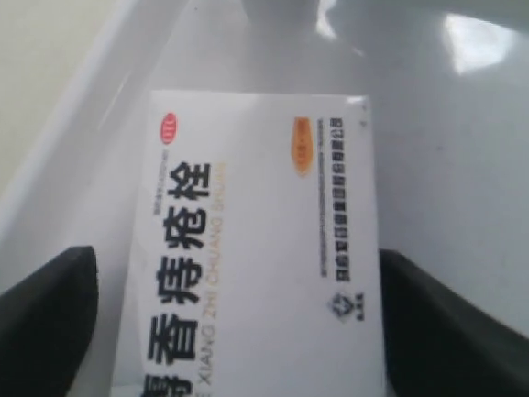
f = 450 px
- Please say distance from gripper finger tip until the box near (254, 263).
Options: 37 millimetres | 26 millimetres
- 26 millimetres
